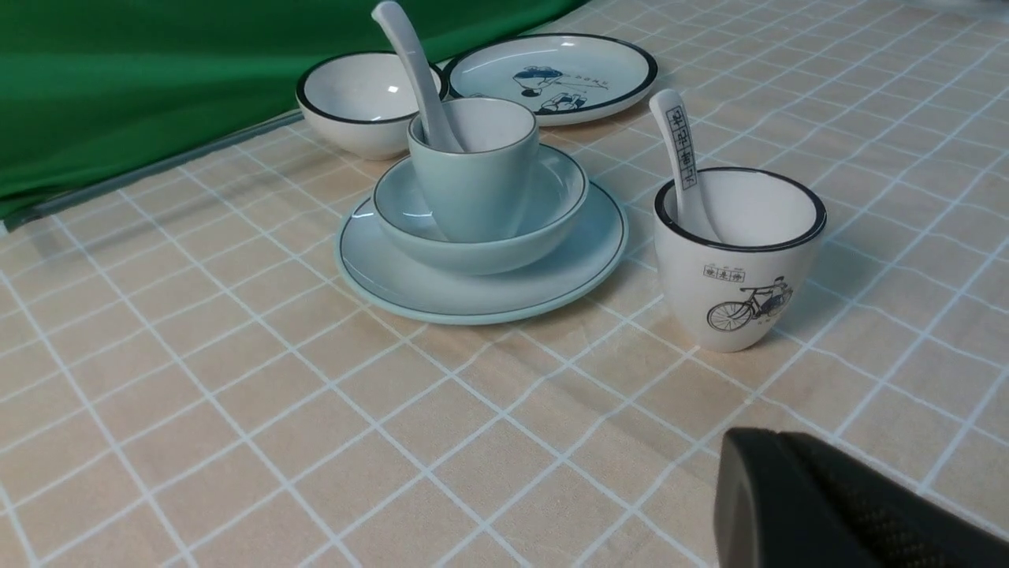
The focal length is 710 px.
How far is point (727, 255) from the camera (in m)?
0.312
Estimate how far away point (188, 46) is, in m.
0.568
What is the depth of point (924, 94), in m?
0.601
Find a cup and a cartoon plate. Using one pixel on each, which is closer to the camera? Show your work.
Cup: pixel (734, 278), depth ≈ 31.8 cm
Cartoon plate: pixel (576, 76), depth ≈ 65.7 cm
Comparison: 31.8 < 65.7
Closer to the camera: cup
